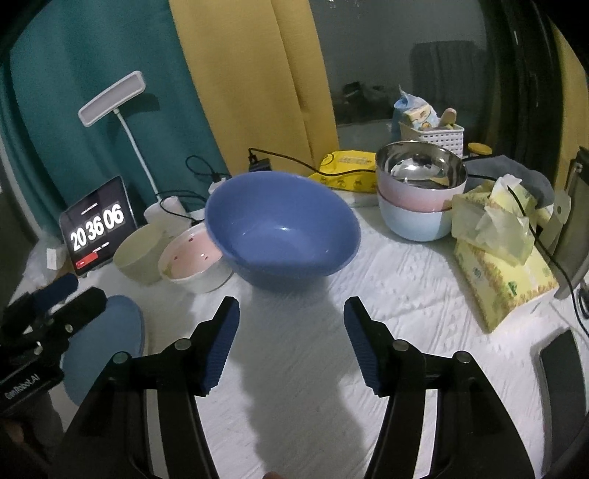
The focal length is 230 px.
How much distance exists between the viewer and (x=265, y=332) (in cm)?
23.4

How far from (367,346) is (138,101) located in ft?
1.697

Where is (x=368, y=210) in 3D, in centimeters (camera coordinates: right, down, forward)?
(12.5, -5.1, 35.2)

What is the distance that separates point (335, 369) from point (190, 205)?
1.439ft

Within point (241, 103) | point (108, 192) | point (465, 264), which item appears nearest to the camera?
point (465, 264)

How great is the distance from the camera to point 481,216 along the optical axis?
0.513 feet

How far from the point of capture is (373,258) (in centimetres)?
27.6

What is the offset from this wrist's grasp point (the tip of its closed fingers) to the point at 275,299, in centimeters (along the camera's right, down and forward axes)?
(-2.1, 3.3, 13.7)

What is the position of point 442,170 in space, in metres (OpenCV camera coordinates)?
(0.192, -0.091, 0.233)

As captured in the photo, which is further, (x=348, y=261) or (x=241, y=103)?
(x=241, y=103)

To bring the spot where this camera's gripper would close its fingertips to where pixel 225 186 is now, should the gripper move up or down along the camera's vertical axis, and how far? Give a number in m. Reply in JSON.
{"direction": "up", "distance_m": 0.099}

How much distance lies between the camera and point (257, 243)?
0.934 ft

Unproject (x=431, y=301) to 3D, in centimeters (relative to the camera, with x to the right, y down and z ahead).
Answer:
(15.0, 6.4, 20.5)

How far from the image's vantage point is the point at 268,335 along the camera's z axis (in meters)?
0.231

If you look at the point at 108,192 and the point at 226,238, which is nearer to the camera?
the point at 226,238

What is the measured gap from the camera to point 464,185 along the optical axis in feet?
0.616

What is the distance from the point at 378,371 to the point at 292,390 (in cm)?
14.9

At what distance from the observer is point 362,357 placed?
0.081m

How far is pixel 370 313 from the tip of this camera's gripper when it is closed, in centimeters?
12.8

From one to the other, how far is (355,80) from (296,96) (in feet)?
1.107

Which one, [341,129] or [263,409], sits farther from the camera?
[341,129]

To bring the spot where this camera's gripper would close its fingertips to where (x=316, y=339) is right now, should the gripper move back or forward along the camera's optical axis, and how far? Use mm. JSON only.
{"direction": "forward", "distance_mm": 86}

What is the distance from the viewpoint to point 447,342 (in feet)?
0.539

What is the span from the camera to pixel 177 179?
431mm

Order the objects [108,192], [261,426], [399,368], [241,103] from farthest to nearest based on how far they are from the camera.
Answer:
[108,192]
[241,103]
[261,426]
[399,368]

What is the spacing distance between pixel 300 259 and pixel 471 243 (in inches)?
7.89

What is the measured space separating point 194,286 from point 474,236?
1.075 ft
